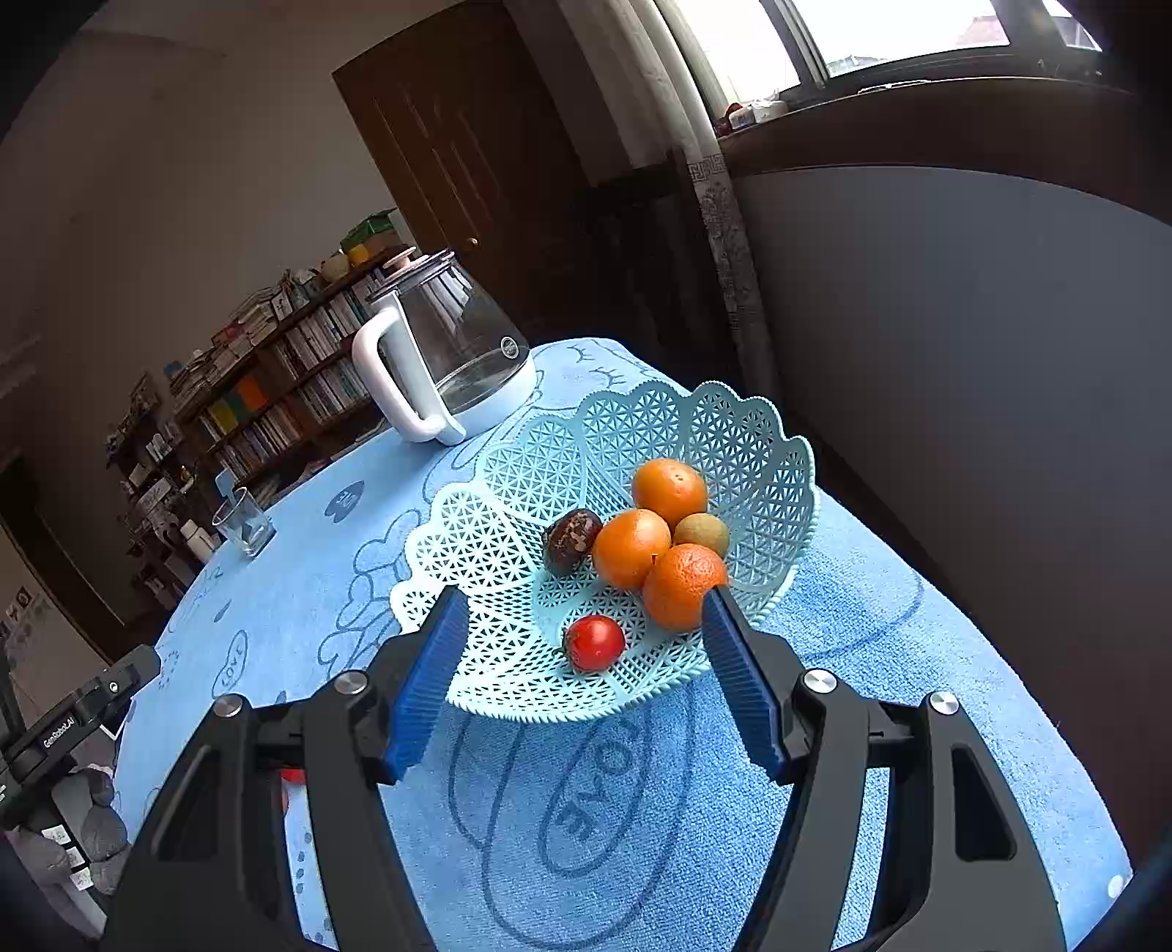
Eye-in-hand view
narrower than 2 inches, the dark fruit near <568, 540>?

yes

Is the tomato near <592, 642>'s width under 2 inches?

yes

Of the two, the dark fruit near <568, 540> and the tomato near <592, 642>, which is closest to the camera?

the tomato

